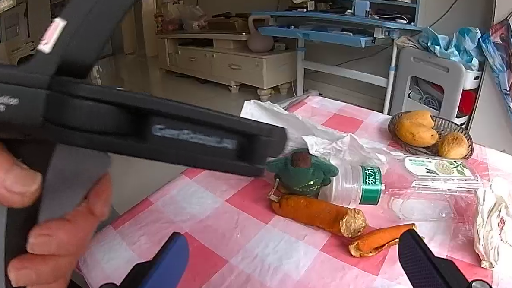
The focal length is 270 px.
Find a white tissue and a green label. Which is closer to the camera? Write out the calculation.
White tissue: at (498, 225), depth ≈ 20.5 cm
Green label: at (371, 176), depth ≈ 24.6 cm
Depths: 20.5 < 24.6
Closer to the camera: white tissue
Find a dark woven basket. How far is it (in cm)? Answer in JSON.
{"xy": [443, 125], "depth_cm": 41.1}
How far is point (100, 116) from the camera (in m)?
0.062
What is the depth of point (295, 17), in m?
1.204
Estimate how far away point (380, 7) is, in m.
1.230
